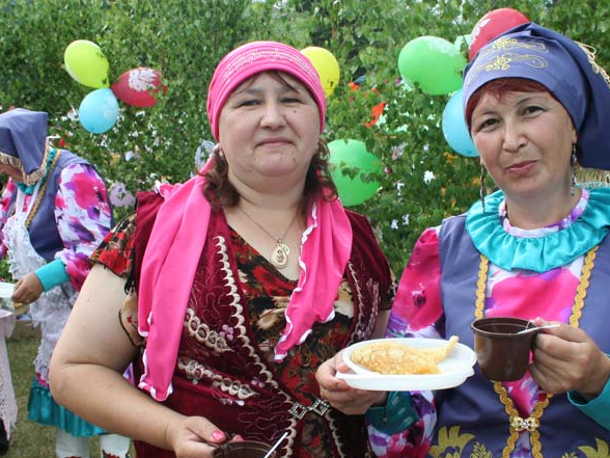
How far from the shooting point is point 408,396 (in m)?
1.59

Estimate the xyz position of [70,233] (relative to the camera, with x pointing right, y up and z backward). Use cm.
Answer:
(-132, -2, -376)

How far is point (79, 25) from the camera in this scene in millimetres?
8485

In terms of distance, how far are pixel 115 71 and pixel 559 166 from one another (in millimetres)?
5695

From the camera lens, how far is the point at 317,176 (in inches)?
79.1

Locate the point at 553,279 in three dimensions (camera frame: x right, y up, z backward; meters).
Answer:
(0.59, -0.12, -1.53)

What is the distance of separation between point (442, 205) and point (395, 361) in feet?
6.62

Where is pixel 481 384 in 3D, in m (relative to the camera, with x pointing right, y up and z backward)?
(0.43, -0.37, -1.56)

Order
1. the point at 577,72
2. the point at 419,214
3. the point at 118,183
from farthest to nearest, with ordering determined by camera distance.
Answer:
the point at 118,183 > the point at 419,214 > the point at 577,72

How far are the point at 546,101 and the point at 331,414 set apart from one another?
97 cm

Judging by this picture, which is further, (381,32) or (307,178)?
(381,32)

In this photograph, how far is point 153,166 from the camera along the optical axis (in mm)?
6437

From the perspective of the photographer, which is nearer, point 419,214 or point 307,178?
point 307,178

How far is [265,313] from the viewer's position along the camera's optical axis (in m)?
1.71

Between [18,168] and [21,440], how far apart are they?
8.50 feet

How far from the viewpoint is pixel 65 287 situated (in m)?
3.94

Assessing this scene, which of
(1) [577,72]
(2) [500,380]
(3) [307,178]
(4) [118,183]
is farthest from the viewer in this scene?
(4) [118,183]

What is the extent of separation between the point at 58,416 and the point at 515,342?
359 centimetres

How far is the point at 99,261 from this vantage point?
1.82 meters

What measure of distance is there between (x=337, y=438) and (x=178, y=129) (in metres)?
4.69

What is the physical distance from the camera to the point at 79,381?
171 centimetres

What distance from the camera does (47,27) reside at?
839cm

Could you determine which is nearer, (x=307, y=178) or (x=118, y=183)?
(x=307, y=178)
